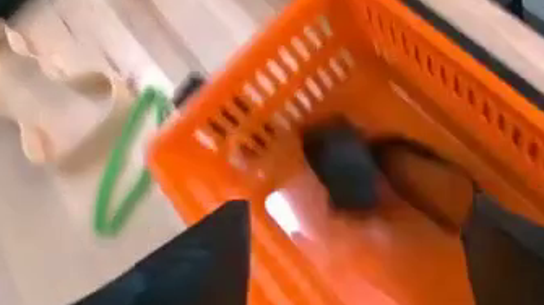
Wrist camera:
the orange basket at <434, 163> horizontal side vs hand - Right.
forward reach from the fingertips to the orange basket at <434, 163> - 10.9 centimeters.
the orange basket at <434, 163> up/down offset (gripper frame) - 3.5 centimeters down.
